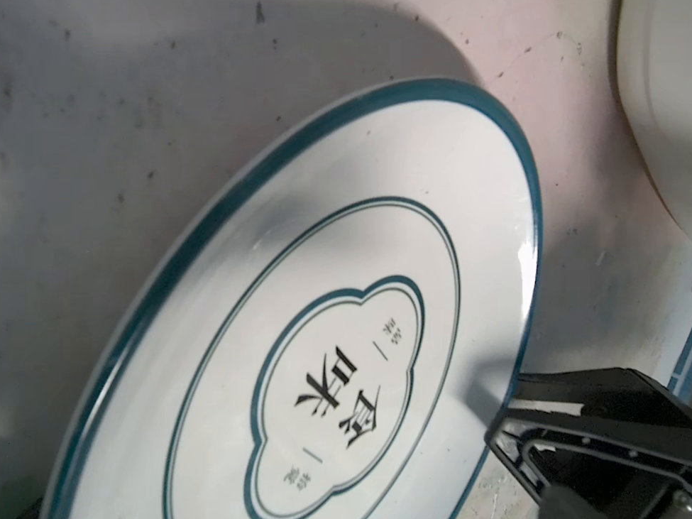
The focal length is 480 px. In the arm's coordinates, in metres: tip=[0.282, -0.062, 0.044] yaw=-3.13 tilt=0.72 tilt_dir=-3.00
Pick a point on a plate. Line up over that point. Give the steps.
Plate: at (275, 449)
Going straight down, the gripper lands at: (235, 422)
Error right in the image ≈ 0.013 m
Error up in the image ≈ -0.017 m
Image right, in the arm's axes = (cos(yaw), sin(yaw)) = (cos(-3.13), sin(-3.13)) = (-1.000, -0.012)
Image up, in the arm's axes = (-sin(yaw), cos(yaw)) = (0.012, -1.000)
Move = error right · image right + error up · image up = 0.013 · (-1.000, -0.012) + (-0.017) · (0.012, -1.000) = (-0.013, 0.017) m
Goal = tip + move = (0.282, -0.062) + (-0.013, 0.017) = (0.269, -0.045) m
Length of the move = √((-0.013)² + 0.017²) = 0.021 m
Lined up before the move (within 0.02 m)? 0.021 ≥ 0.02, so no
